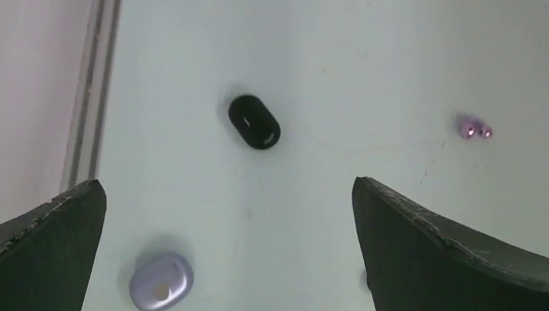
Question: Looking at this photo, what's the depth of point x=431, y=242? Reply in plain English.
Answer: Looks like 9.5cm.

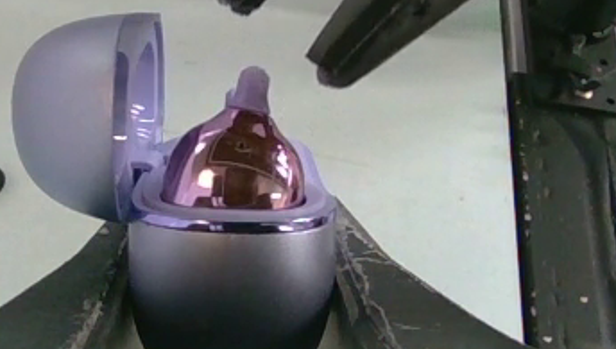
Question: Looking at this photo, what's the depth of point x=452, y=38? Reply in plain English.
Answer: Looks like 60.6cm.

